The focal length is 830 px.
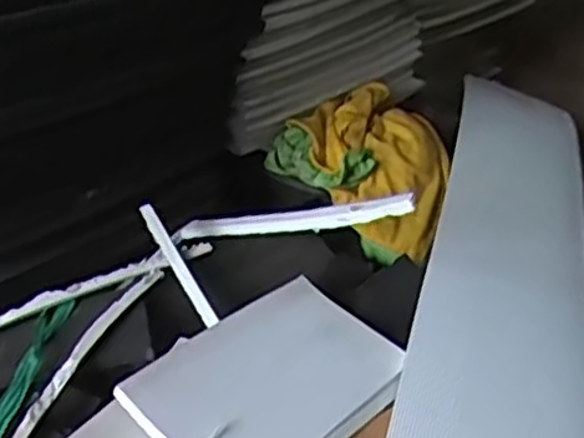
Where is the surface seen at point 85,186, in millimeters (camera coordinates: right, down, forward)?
(-182, -29, 721)

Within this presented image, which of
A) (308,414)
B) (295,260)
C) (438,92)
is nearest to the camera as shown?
(308,414)

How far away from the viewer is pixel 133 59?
67.5cm

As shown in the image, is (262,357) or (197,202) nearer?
(262,357)

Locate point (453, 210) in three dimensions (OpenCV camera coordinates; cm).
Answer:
(16.3, -0.8, 83.6)

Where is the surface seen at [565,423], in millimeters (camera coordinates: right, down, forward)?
(217, 163, 663)

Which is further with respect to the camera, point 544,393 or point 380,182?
point 380,182

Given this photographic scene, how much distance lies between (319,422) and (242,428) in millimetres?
65

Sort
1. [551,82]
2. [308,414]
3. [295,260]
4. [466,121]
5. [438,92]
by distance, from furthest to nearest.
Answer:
[551,82]
[438,92]
[466,121]
[295,260]
[308,414]

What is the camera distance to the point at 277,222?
0.748 meters

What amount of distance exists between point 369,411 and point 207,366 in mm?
138

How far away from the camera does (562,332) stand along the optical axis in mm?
743

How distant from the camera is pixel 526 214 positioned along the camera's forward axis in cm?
86.3

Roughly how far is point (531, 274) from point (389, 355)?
177 mm

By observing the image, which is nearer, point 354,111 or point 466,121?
point 354,111

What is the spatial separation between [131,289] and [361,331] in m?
0.207

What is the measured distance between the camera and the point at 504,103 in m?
1.060

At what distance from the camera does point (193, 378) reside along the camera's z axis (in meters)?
0.663

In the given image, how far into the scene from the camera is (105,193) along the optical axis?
73.4cm

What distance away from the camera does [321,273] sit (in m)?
0.825

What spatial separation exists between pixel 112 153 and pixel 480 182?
38.9 centimetres

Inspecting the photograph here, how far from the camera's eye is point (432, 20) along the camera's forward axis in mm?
1181

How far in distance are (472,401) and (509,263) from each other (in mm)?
176
